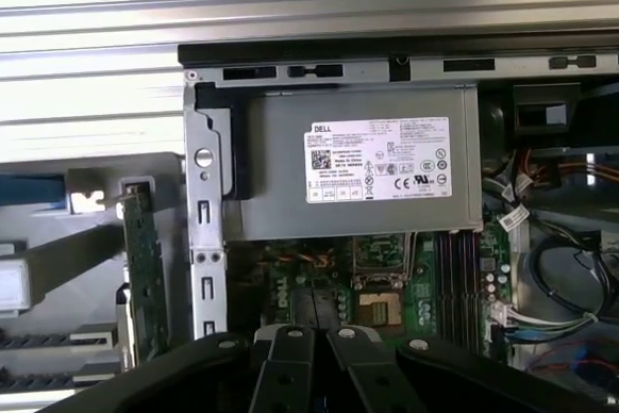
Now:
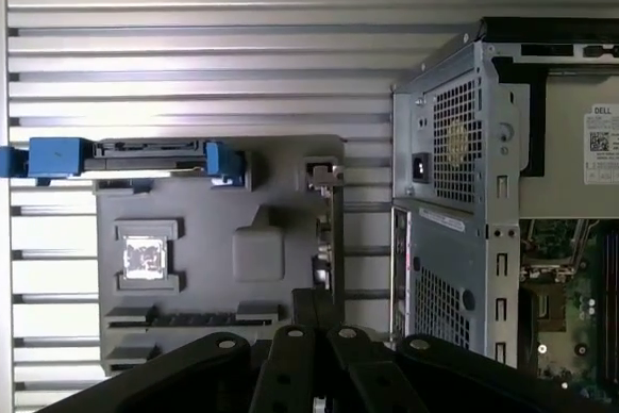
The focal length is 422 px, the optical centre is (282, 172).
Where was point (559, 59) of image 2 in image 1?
[264, 81]
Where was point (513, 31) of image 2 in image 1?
[212, 56]
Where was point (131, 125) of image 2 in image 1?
out of view
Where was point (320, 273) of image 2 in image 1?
[125, 292]
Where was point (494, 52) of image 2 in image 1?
[196, 78]
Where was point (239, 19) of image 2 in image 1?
[71, 43]
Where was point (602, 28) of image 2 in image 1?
[302, 49]
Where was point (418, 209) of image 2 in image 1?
hidden
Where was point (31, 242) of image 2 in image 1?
out of view
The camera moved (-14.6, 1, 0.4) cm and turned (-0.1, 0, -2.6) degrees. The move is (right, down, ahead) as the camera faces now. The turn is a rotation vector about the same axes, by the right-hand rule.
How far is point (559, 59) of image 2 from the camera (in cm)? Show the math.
Same point in image 1: (264, 81)
Lens distortion: small
With the camera's turn undone = (264, 81) rotated by (0.1, 0, 2.6) degrees = (268, 80)
Parallax in x = 268 - 559 = -291 px
Pixels from centre = 268 - 282 = -14 px
Depth = (focal length * move right - pixels from centre * move ahead) / parallax = (422 * (-14.6) - (-14) * 0.4) / (-291) = (-6161.2 - (-5.6)) / (-291) = -6155.6 / (-291) = 21.2 cm
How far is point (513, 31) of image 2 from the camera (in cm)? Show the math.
Same point in image 1: (212, 56)
Lens distortion: small
With the camera's turn undone = (212, 56) rotated by (0.1, 0, 2.6) degrees = (217, 52)
Parallax in x = 217 - 513 = -296 px
Pixels from centre = 217 - 282 = -65 px
Depth = (focal length * move right - pixels from centre * move ahead) / parallax = (422 * (-14.6) - (-65) * 0.4) / (-296) = (-6161.2 - (-26)) / (-296) = -6135.2 / (-296) = 20.7 cm
